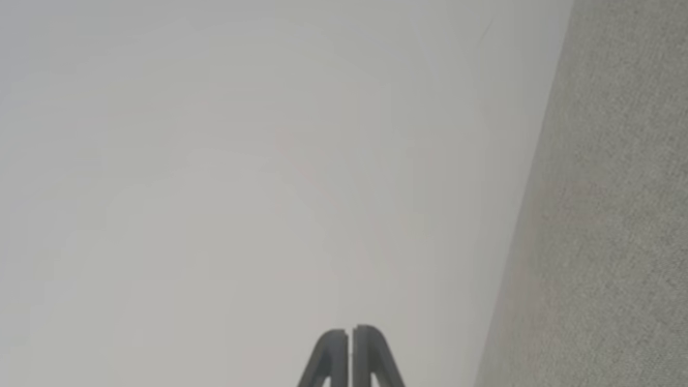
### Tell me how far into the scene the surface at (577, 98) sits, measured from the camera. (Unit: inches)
about 12.2 in

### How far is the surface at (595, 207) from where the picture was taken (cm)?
about 26.9 cm

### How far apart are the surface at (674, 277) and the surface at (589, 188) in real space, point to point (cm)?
about 8.8 cm

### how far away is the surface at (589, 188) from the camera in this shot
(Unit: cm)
about 27.7 cm

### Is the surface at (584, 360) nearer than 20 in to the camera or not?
yep

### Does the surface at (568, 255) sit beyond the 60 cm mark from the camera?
nope

